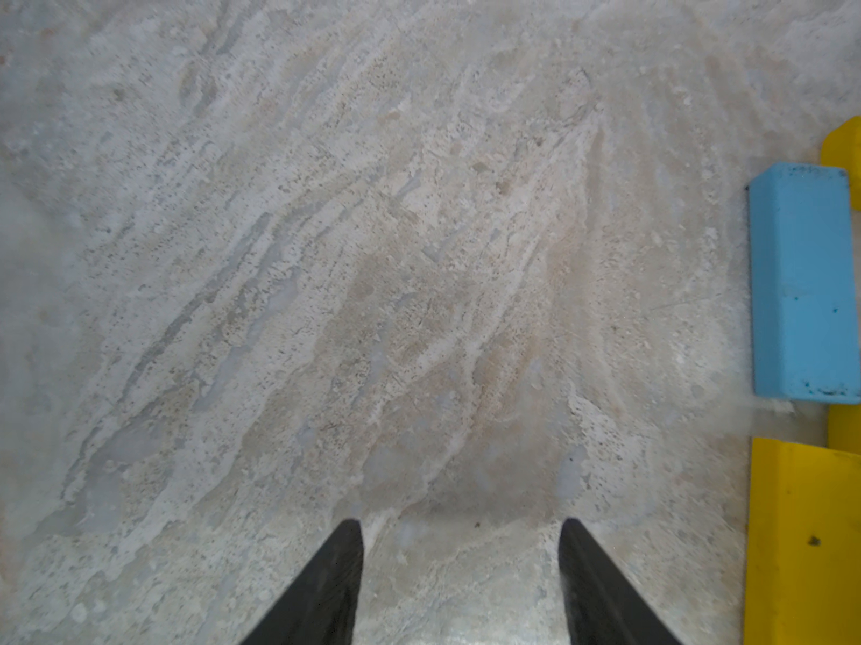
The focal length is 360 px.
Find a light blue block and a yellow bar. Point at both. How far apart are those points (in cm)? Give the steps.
Light blue block: at (800, 234), depth ≈ 13.9 cm
Yellow bar: at (807, 493), depth ≈ 12.5 cm
Offset across the image ≈ 8.8 cm
Depth offset = 13.9 − 12.5 = 1.4 cm
Straight-line distance = √(offset across the image² + depth offset²) = √(8.8² + 1.4²) = 8.9 cm
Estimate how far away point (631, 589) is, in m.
0.069
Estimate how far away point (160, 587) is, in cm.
13.7
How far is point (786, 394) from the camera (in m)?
0.131
